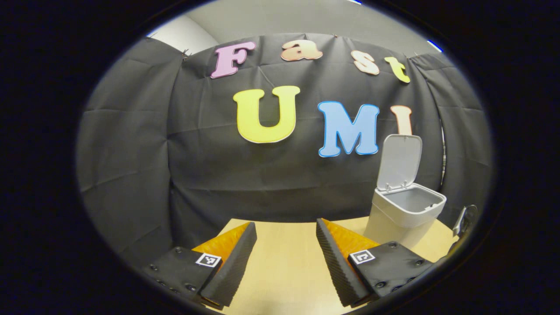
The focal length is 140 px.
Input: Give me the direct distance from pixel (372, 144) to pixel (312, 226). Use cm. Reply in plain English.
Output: The 3D distance between pixel (372, 144) and pixel (312, 226) comes to 47.3 cm.
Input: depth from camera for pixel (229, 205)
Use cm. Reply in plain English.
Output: Pixel (229, 205) lies at roughly 56.3 cm from the camera.
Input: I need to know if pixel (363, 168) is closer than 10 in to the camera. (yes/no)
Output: No
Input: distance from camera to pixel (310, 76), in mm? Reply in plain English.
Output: The distance from the camera to pixel (310, 76) is 450 mm.
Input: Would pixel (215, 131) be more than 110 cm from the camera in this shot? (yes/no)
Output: No
